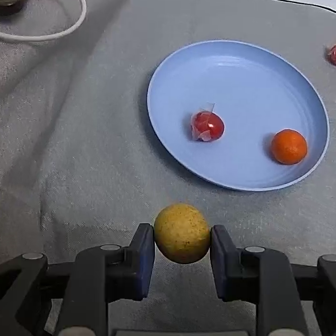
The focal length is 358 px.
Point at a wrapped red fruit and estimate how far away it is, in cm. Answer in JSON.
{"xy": [207, 126], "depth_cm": 34.5}
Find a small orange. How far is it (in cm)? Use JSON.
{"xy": [288, 146], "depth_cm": 34.4}
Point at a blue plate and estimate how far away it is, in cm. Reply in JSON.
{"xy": [242, 67], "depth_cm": 41.9}
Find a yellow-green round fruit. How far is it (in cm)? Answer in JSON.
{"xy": [182, 232], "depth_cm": 13.7}
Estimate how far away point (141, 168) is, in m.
0.328
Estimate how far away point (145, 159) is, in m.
0.334
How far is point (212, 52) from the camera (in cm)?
41.4
